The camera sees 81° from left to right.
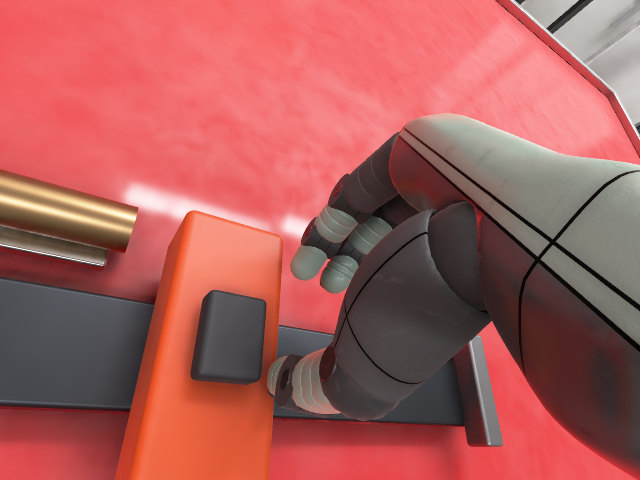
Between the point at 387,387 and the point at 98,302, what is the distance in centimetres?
17.5

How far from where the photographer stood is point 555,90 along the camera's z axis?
104.1 cm

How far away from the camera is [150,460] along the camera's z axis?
0.15 meters

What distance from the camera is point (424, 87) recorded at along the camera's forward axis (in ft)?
1.97

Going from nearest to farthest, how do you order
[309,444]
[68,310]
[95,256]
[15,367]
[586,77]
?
[15,367] → [68,310] → [95,256] → [309,444] → [586,77]

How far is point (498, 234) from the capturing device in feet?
0.25

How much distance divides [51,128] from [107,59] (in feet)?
0.28

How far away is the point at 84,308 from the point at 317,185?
0.757 ft

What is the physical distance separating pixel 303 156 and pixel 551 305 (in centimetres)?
33.5

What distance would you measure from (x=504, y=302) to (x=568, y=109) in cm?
121.6

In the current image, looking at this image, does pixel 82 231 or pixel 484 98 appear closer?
pixel 82 231

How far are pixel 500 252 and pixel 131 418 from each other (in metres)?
0.18

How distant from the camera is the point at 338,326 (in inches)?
4.51

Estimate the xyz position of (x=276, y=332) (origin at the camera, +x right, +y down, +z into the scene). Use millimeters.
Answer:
(-23, 50, 200)

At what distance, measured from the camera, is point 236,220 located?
0.30 metres

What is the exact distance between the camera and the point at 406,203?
0.19 metres

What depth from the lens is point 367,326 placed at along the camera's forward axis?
0.10 m

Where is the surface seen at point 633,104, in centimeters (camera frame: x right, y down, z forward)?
(261.2, -112.9, 309.5)

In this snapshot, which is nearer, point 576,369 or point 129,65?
point 576,369

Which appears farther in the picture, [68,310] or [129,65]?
[129,65]

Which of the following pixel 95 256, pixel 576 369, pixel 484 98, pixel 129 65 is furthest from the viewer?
pixel 484 98

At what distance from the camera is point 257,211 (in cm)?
32.0

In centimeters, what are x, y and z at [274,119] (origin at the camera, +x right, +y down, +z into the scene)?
(-4.6, -12.3, 37.9)
